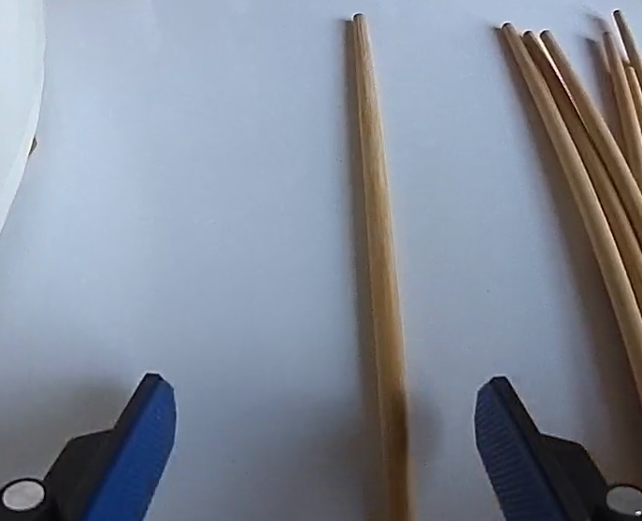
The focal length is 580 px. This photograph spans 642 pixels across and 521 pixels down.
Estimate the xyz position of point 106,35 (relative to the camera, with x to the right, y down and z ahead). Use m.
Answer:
(-0.080, -0.082, 0.189)

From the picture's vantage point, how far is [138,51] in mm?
186

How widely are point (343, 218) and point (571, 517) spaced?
4.08 inches

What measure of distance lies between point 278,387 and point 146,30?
0.137 metres

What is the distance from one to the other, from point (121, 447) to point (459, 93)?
0.483ft

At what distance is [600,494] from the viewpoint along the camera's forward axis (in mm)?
76

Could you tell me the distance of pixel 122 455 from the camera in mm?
89

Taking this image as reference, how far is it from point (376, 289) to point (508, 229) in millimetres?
44

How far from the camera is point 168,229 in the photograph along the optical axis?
15.5cm

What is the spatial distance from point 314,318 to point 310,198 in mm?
36

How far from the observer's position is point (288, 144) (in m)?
0.168

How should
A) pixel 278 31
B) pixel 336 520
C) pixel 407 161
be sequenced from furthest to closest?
pixel 278 31 → pixel 407 161 → pixel 336 520

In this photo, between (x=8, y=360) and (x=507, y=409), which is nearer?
(x=507, y=409)

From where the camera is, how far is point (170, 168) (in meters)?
0.164

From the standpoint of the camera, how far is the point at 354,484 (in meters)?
0.128

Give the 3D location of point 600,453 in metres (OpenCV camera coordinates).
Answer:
(0.072, 0.051, 0.130)

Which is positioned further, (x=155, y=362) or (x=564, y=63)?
(x=564, y=63)

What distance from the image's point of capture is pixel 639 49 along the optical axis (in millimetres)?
194

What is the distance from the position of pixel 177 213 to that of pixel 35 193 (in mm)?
48

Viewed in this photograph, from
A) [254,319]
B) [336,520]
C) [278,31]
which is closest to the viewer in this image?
[336,520]

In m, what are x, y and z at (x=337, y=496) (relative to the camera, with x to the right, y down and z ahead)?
(0.004, 0.055, 0.126)

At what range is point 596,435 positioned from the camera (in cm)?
13.2

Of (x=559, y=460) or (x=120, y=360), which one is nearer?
(x=559, y=460)
